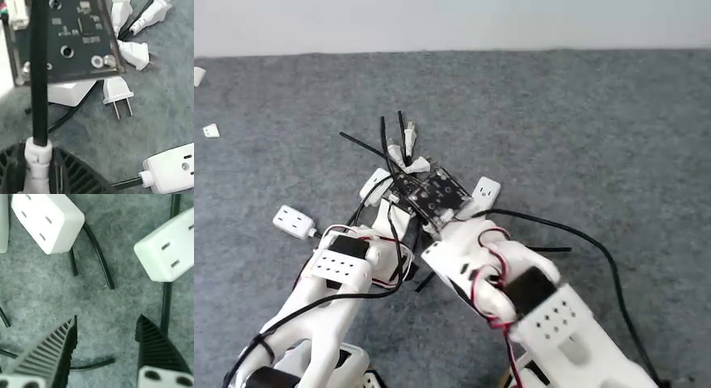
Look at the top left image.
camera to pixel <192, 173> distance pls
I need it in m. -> About 0.239 m
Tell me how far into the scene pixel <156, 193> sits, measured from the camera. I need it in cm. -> About 23.9 cm
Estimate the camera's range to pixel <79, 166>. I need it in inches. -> About 4.7 in
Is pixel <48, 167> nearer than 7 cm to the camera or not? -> No
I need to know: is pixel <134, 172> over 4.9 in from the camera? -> Yes
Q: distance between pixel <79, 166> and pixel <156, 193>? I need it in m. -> About 0.138 m
